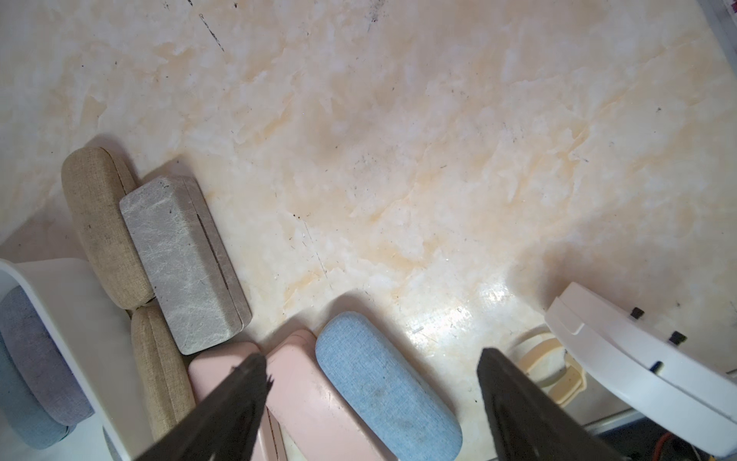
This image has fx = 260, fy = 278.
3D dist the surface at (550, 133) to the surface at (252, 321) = 0.339 metres
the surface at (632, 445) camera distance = 0.235 metres
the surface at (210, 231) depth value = 0.271 metres
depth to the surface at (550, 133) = 0.221 metres
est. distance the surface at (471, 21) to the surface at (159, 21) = 0.316 metres
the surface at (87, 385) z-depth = 0.237 metres
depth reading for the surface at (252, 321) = 0.286 metres
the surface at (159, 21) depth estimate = 0.271 metres
